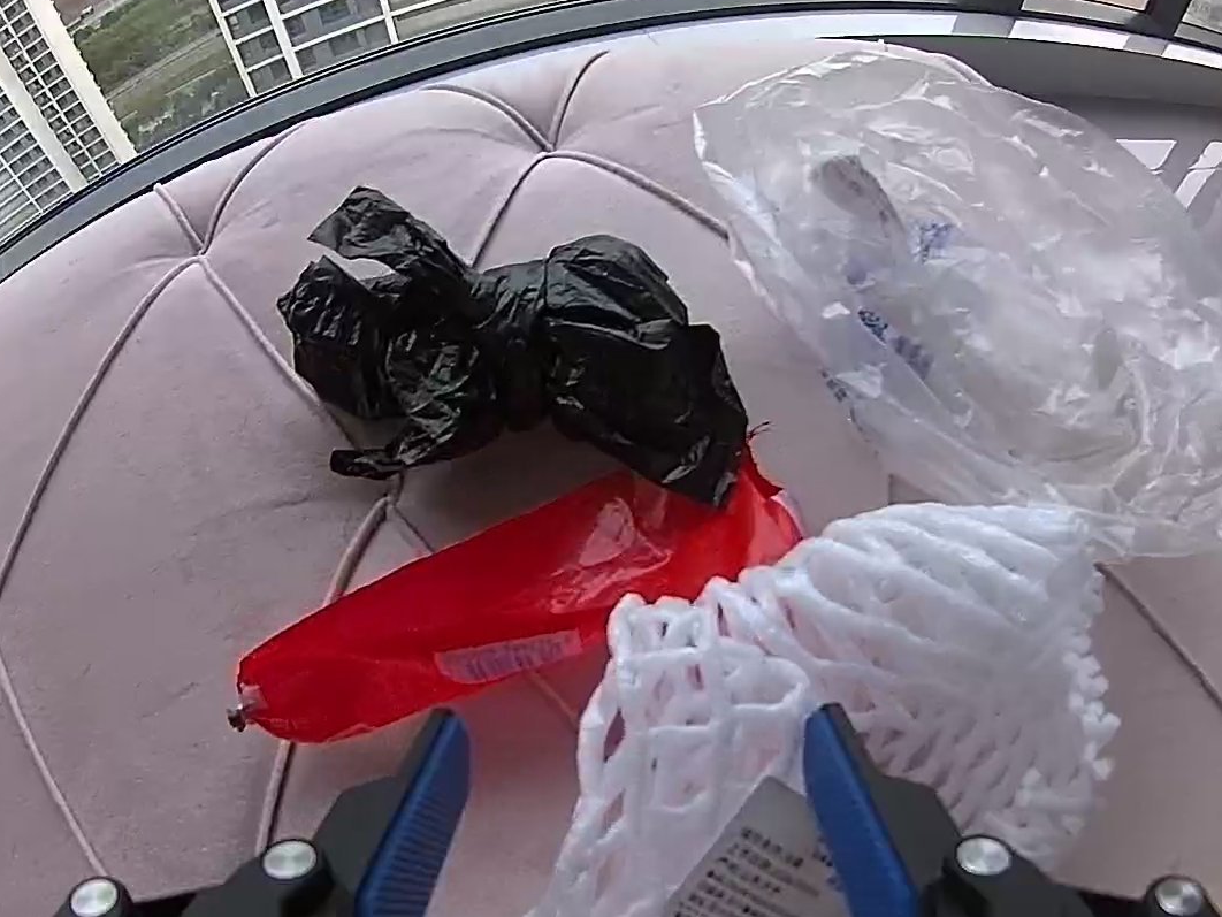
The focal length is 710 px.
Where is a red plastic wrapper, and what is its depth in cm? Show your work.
Position in the image: (505, 623)
Edges: (474, 533), (536, 671)
Span in the image = √((536 − 474)² + (671 − 533)²) = 151 px
Actual span ≈ 3.6 cm
Depth = focal length × actual span / span in the image = 710 × 3.6 / 151 = 16.9 cm
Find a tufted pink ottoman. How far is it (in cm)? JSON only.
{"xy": [91, 513], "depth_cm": 19.0}
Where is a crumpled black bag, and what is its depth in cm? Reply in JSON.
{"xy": [514, 351], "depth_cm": 16.7}
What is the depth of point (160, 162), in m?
0.878
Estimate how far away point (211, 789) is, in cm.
16.4
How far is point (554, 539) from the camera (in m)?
0.169
